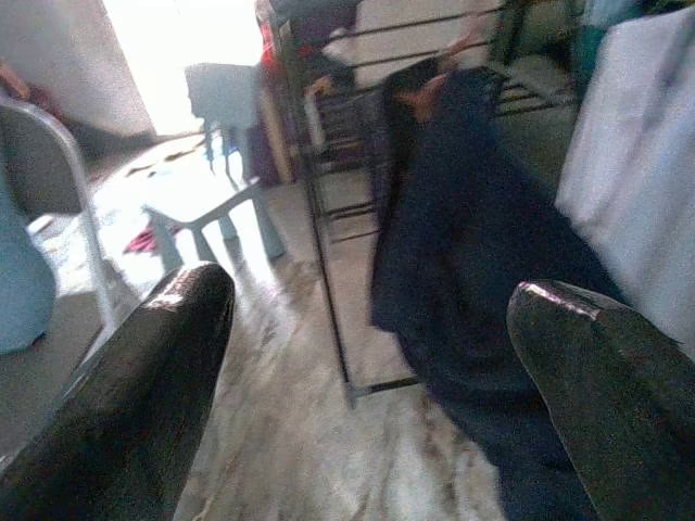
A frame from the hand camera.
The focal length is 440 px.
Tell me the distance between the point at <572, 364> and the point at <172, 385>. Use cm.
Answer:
It's about 6.8cm.
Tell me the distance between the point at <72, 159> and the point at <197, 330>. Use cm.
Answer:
It's about 75.6cm.
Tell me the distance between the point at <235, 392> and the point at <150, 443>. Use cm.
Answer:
It's about 110.3cm.
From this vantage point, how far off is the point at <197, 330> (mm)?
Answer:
That's 75mm.
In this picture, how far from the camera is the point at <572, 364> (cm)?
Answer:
Roughly 7.9cm from the viewpoint.
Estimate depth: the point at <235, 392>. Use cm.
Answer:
Roughly 109.2cm.
